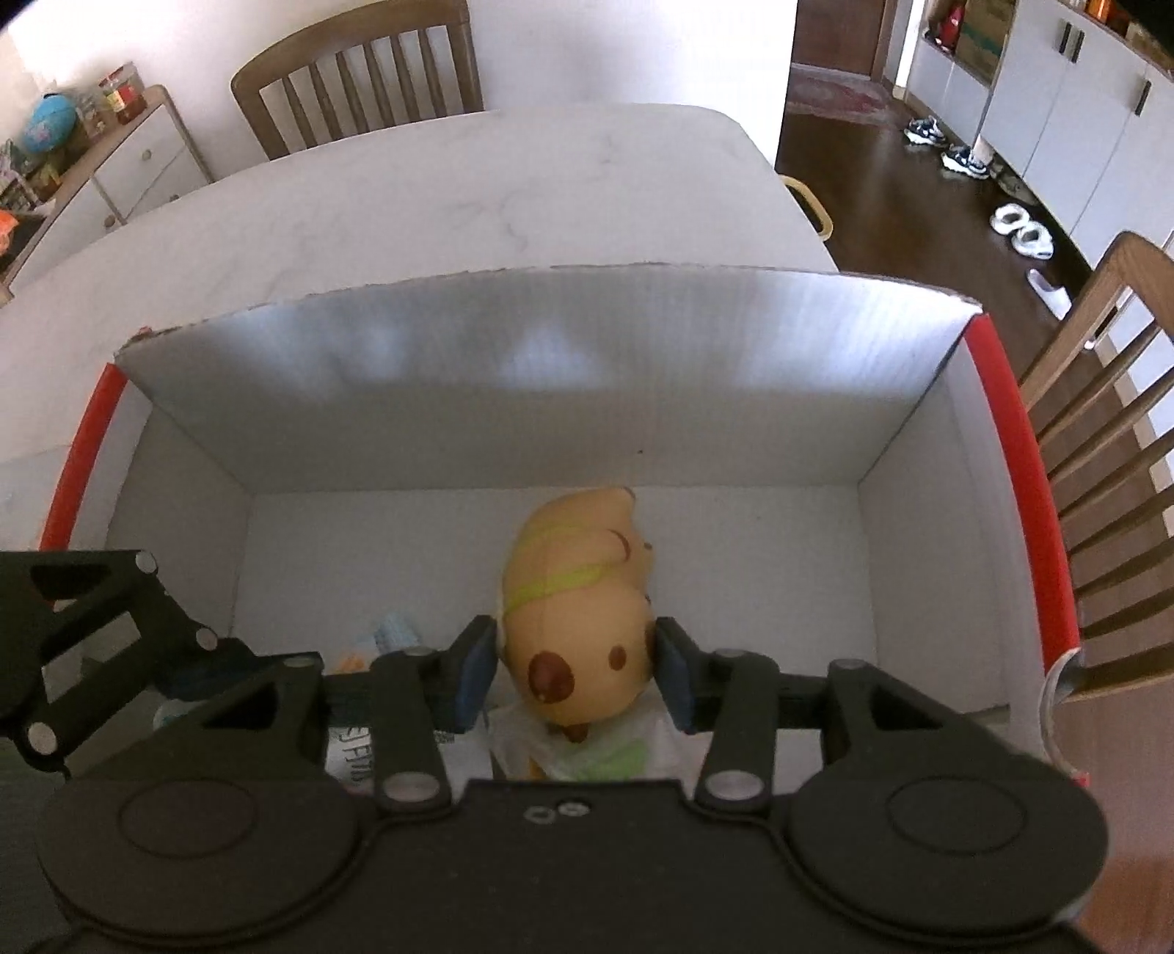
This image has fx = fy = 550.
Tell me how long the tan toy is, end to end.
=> I'd put the tan toy at 6.6cm.
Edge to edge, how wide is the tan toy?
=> Roughly 3.7cm.
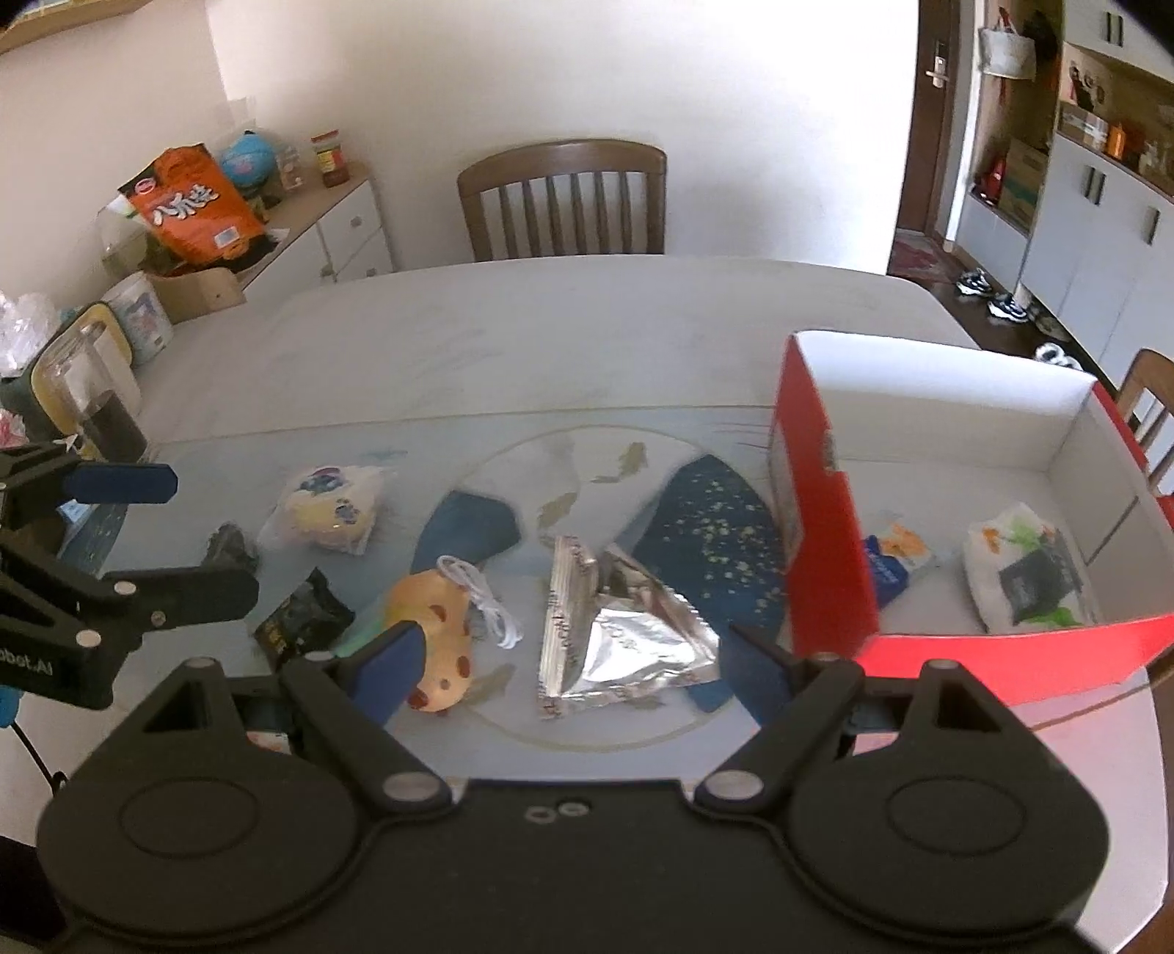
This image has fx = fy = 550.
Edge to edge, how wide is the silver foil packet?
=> Roughly 9.0cm.
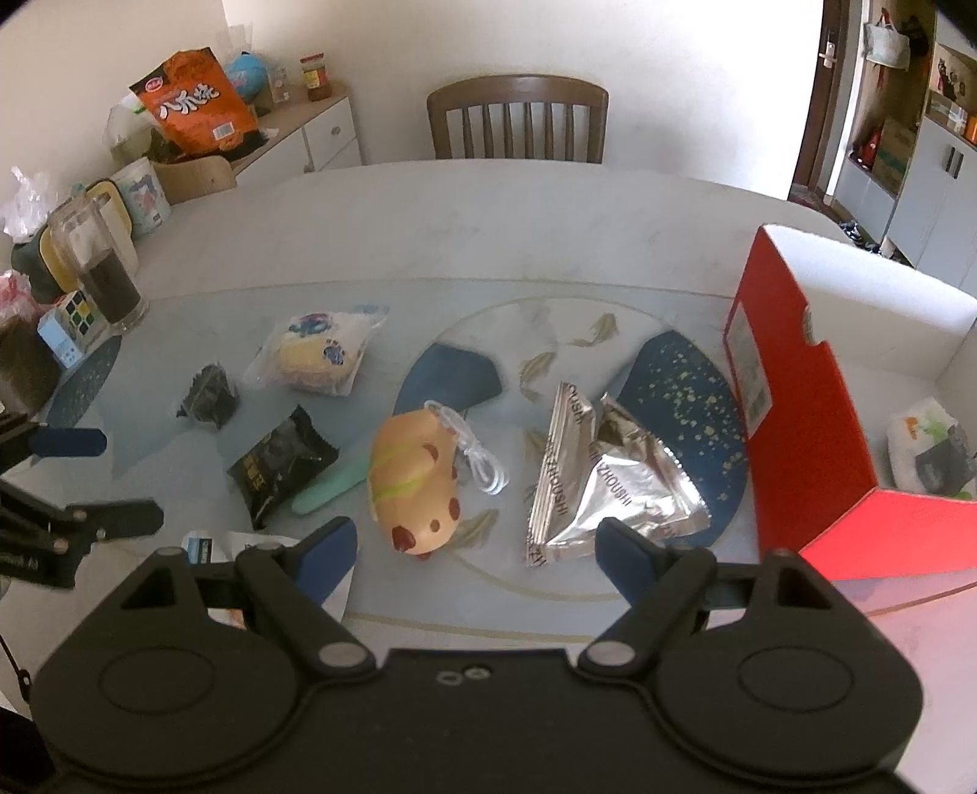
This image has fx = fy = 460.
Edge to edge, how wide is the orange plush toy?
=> Roughly 4.7cm.
